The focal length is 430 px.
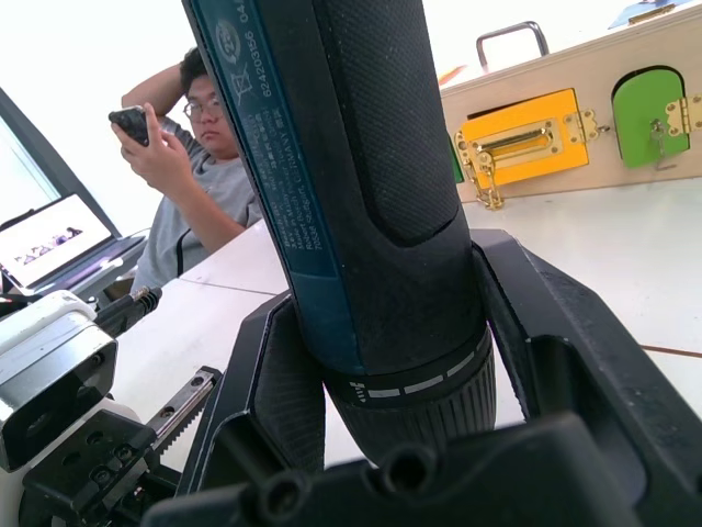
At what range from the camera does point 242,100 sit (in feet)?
0.205

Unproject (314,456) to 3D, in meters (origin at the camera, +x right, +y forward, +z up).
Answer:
(-0.007, 0.073, -0.033)

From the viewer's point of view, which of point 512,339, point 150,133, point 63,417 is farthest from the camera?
point 150,133

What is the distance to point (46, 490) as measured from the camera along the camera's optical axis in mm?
139

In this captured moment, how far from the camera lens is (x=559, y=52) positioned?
1.112 feet

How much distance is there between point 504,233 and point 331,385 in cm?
4.5

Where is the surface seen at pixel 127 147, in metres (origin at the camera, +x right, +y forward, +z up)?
(-0.403, 0.771, 0.202)

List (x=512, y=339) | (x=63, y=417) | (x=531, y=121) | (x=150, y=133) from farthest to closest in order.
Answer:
(x=150, y=133)
(x=531, y=121)
(x=63, y=417)
(x=512, y=339)

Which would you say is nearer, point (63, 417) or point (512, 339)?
point (512, 339)

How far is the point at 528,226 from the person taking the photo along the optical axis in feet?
1.213

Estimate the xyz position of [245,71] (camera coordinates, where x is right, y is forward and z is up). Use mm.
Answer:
(-15, 60, 26)

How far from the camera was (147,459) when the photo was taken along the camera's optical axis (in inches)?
6.12

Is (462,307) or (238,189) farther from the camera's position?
(238,189)

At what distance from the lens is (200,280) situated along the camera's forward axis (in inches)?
22.70

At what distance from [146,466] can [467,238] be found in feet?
0.475

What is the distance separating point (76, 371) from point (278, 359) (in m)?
0.097

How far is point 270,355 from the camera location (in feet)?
0.239

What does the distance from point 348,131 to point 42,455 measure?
0.157 meters

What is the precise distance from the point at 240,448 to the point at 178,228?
92.7 cm

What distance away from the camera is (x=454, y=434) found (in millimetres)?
83

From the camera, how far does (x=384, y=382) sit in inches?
3.02

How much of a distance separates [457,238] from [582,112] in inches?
13.41

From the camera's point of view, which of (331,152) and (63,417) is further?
(63,417)
